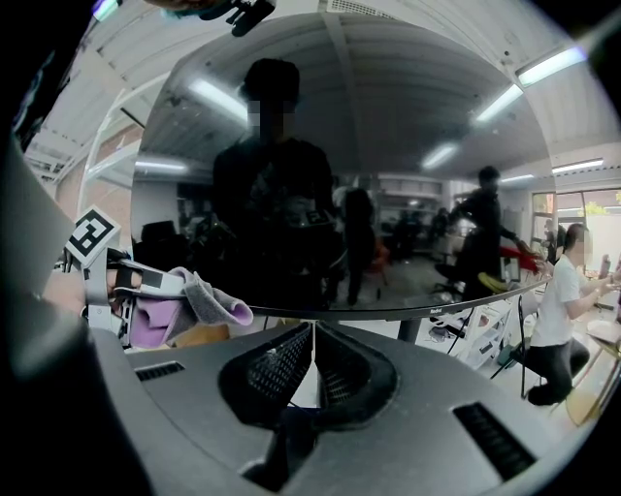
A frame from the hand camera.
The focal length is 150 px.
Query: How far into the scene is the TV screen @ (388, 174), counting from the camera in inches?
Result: 5.9 in.
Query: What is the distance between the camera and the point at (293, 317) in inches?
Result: 7.5 in.
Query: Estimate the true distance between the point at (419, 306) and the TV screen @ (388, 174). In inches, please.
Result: 7.1 in.
